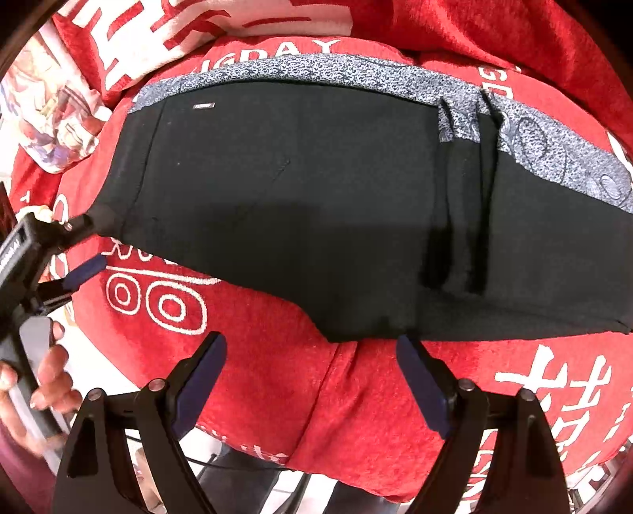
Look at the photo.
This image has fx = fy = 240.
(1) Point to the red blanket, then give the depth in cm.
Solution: (277, 395), 18.3 cm
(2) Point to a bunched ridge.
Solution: (463, 206)
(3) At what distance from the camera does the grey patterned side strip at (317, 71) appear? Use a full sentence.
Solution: The grey patterned side strip at (317, 71) sits 13.8 cm from the camera.
